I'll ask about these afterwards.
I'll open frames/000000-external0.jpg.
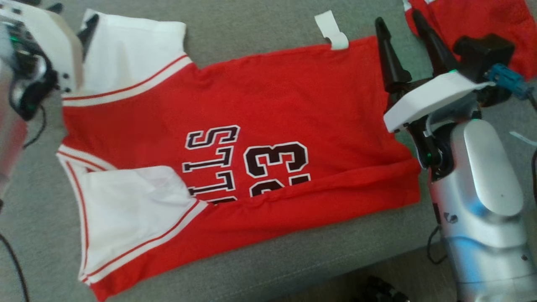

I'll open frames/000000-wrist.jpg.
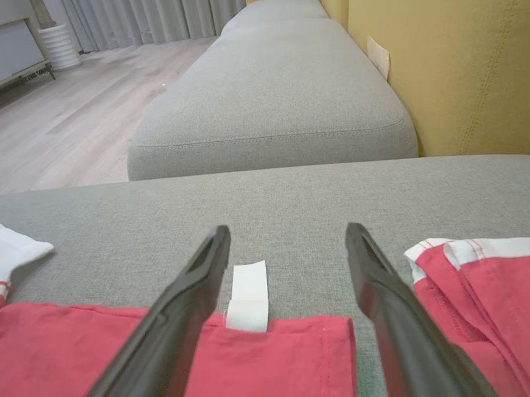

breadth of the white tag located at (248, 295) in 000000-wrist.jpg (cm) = 2.6
